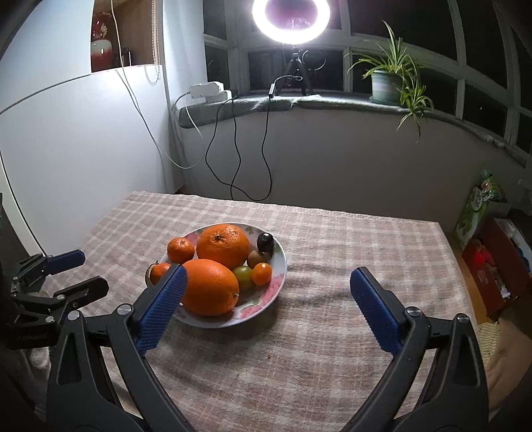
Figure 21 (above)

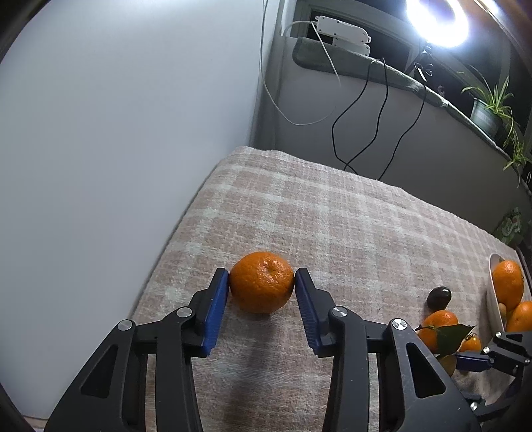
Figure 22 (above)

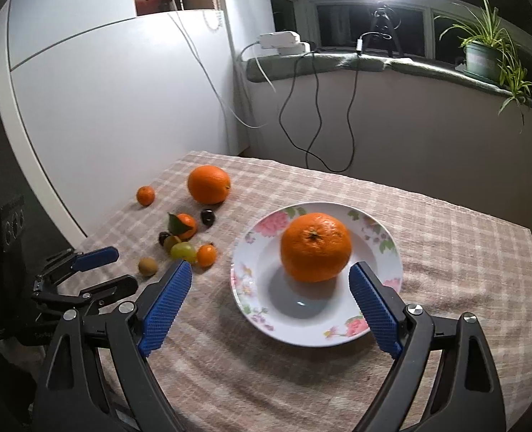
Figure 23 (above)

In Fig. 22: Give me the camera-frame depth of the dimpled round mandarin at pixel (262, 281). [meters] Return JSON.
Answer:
{"estimate_m": 0.107}
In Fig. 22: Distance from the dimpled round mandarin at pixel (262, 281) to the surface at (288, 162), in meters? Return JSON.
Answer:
{"estimate_m": 0.179}
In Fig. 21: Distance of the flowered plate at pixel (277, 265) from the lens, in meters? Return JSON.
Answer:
{"estimate_m": 0.256}
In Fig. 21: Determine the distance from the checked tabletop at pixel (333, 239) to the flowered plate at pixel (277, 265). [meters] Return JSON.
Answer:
{"estimate_m": 0.122}
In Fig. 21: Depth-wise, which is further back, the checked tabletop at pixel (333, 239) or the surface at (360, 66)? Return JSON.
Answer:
{"estimate": "surface at (360, 66)"}
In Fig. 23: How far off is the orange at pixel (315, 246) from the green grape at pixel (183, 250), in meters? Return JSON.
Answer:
{"estimate_m": 0.165}
